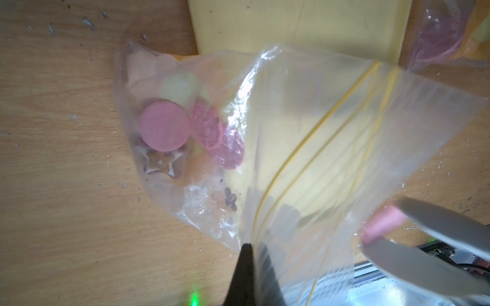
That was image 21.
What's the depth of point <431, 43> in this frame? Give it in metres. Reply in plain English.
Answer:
About 0.217 m.
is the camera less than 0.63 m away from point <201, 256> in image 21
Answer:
Yes.
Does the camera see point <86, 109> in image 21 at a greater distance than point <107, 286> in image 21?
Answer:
No.
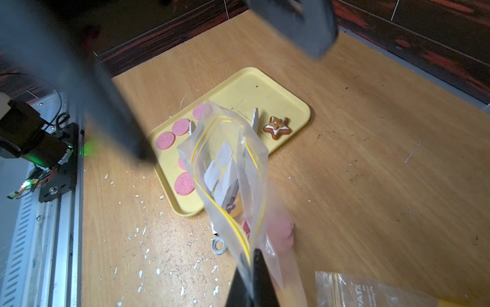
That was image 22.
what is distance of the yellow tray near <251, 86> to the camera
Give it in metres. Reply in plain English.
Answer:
Somewhere near 0.442 m.
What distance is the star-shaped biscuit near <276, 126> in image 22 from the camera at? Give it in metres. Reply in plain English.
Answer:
About 0.350 m.
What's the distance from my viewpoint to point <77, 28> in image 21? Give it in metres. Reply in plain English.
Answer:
About 0.128 m from the camera.
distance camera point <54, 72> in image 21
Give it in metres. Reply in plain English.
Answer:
About 0.134 m.
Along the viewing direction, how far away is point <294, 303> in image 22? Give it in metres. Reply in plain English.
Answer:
That's 0.228 m.
